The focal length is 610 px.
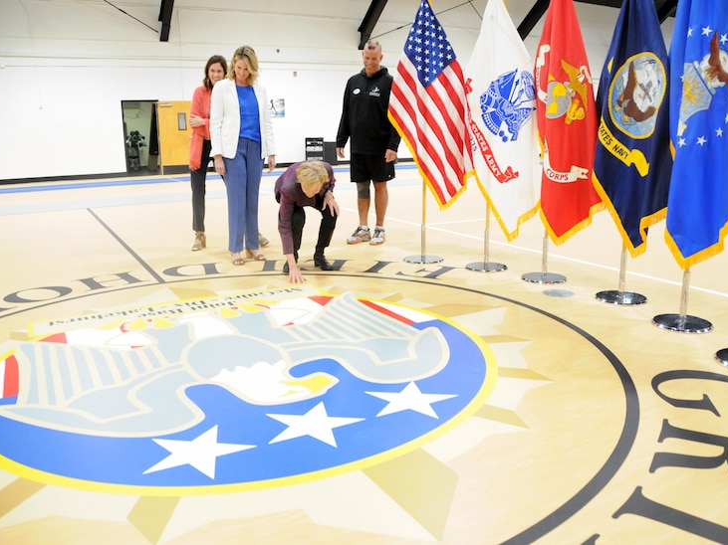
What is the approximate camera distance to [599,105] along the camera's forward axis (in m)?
3.73

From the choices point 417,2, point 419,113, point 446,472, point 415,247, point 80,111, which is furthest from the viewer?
point 417,2

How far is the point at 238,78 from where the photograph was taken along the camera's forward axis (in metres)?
4.73

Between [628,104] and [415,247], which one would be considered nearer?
[628,104]

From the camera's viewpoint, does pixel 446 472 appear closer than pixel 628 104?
Yes

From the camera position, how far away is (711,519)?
1.66 m

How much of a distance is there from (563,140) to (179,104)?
12646mm

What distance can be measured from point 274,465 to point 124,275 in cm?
306

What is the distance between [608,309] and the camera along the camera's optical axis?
11.9ft

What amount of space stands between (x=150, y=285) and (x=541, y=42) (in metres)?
3.07

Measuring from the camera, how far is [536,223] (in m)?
6.98

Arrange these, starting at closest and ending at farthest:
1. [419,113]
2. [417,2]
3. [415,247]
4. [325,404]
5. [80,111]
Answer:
[325,404], [419,113], [415,247], [80,111], [417,2]

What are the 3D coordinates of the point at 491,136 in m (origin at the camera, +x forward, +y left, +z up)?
(4.29, -0.90, 0.96)

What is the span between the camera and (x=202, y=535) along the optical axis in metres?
1.64

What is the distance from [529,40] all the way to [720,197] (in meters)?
17.5

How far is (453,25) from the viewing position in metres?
17.5

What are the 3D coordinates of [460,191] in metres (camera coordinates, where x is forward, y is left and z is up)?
(4.71, -0.75, 0.63)

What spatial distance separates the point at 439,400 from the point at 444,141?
2720 mm

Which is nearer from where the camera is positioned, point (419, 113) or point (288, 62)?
point (419, 113)

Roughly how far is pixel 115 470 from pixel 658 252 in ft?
15.9

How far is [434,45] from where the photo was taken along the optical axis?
461cm

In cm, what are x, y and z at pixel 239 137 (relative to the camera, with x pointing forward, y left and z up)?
(477, 97, 105)

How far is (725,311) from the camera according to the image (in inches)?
140
